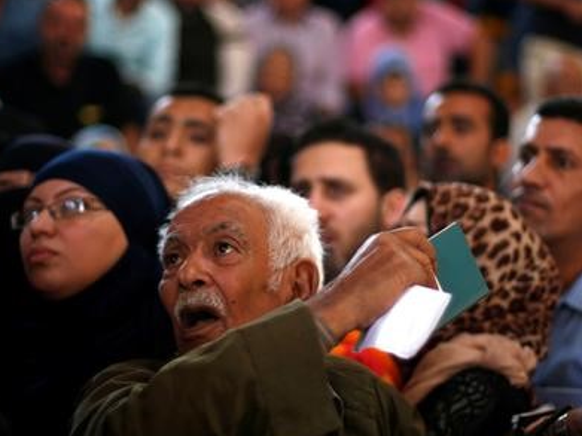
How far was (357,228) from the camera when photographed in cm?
904

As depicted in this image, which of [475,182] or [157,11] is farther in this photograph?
[157,11]

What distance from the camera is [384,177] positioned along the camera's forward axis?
30.6ft

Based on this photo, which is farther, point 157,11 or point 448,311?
point 157,11

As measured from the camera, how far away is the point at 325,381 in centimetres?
442

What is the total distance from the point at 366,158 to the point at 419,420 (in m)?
3.76

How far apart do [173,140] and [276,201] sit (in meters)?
5.15

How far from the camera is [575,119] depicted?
8404 mm

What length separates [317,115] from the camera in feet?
62.4

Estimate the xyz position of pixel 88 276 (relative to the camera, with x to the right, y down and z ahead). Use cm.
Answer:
(-47, 14, 669)

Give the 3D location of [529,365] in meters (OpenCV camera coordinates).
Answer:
(0.53, 0.33, 6.39)

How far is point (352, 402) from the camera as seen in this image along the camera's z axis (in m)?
5.24

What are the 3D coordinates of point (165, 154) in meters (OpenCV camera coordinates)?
(-0.46, -0.24, 10.65)

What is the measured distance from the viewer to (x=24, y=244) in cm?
675

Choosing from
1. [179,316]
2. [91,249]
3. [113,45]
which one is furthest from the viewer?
[113,45]

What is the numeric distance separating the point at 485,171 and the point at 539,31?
32.9 ft

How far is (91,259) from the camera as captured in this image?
22.1ft

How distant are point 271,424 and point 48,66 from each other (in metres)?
12.1

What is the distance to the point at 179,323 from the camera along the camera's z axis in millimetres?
5304

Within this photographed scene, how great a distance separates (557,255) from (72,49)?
8.62 meters

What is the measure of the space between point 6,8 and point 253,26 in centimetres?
295

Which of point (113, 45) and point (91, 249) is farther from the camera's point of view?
point (113, 45)

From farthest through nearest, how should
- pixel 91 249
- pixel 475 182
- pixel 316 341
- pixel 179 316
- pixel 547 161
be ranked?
pixel 475 182 > pixel 547 161 > pixel 91 249 > pixel 179 316 > pixel 316 341
